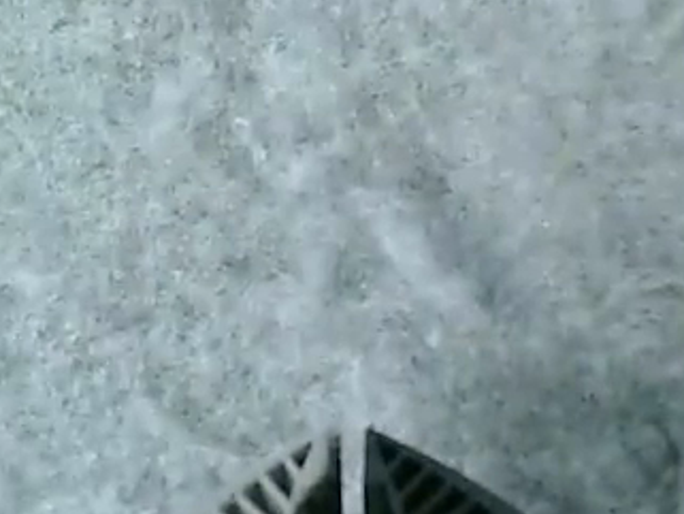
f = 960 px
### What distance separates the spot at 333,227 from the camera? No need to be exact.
It's roughly 161 mm from the lens.

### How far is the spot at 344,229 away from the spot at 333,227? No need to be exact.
It's about 2 mm.

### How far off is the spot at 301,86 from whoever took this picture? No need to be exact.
About 168 mm.

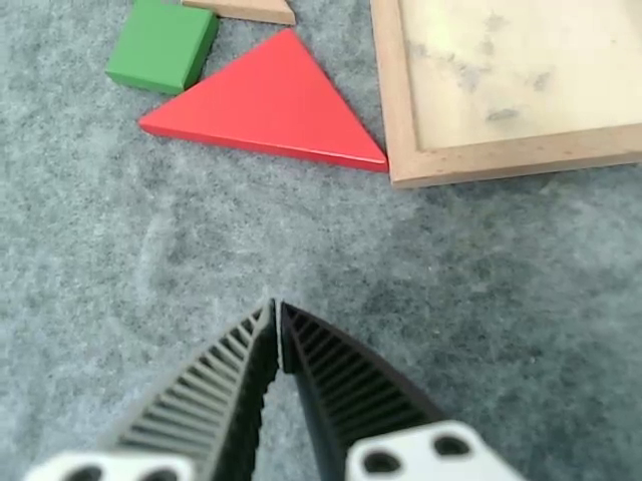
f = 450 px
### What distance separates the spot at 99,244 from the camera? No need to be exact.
It's roughly 162 mm from the lens.

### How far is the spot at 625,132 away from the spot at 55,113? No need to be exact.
It's about 199 mm.

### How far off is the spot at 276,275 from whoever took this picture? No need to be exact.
About 151 mm.

